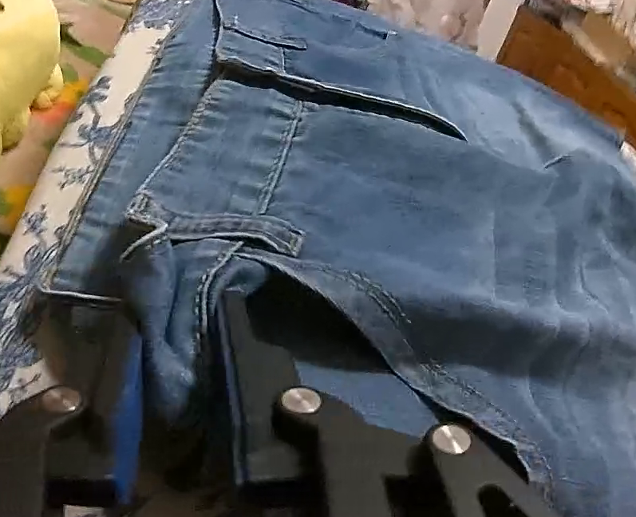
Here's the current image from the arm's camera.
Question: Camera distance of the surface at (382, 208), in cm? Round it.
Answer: Approximately 19 cm.

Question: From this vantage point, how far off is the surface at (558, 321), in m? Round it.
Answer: Maybe 0.18 m.

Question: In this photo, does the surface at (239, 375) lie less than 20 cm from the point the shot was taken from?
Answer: yes

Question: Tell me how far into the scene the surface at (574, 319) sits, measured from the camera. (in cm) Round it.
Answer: Close to 18 cm.

